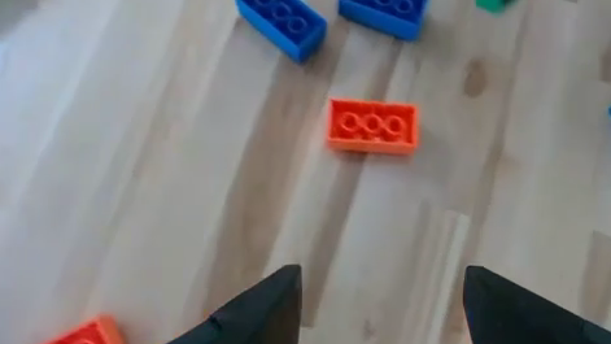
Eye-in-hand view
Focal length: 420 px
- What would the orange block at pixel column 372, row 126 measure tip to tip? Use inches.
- 2.5 inches
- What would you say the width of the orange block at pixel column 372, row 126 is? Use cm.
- 3.5 centimeters
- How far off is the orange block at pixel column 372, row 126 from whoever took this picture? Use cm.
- 30.5 centimeters
